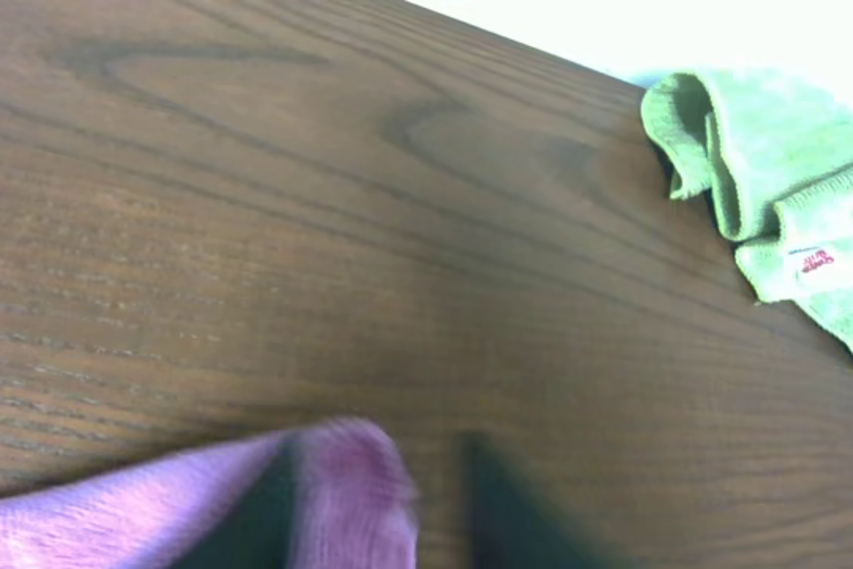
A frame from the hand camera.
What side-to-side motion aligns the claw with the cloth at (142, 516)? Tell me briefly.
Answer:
About 6.4 centimetres to the left.
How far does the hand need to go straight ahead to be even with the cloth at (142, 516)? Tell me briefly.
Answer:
Roughly 2.9 centimetres.
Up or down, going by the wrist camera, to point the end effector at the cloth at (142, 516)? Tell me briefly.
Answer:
Down, in the camera frame.
